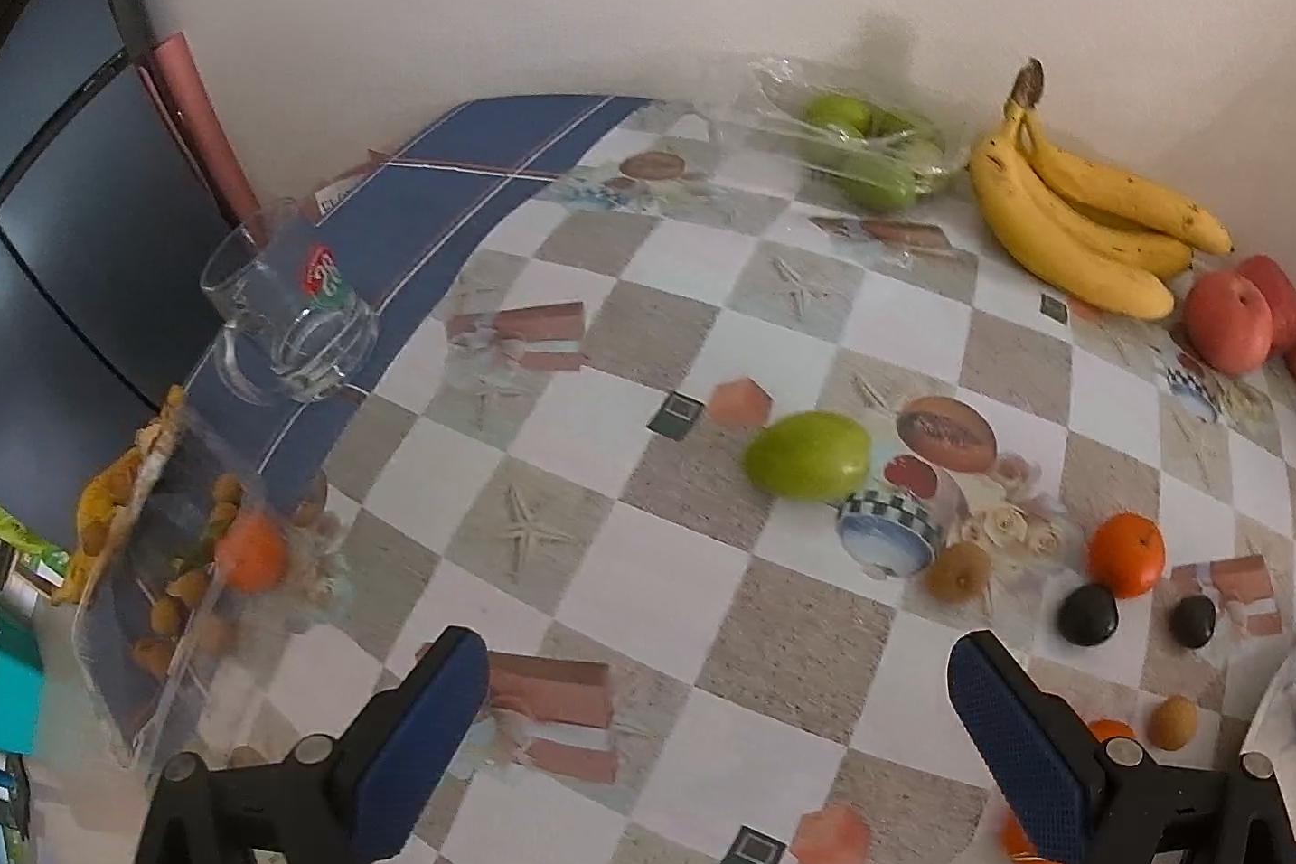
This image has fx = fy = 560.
Q: Is it untrue that the green fruit at (812, 454) is not left of the orange at (1128, 548)?
A: Yes
Q: To spot the small brown fruit at (957, 576) near the end of an edge-to-edge sweep of the photo, should the sweep begin at the right or left edge?
A: Left
Q: A vertical line sweeps across the photo from left to right. Which does it reach last, the orange at (1128, 548) or the green fruit at (812, 454)?
A: The orange
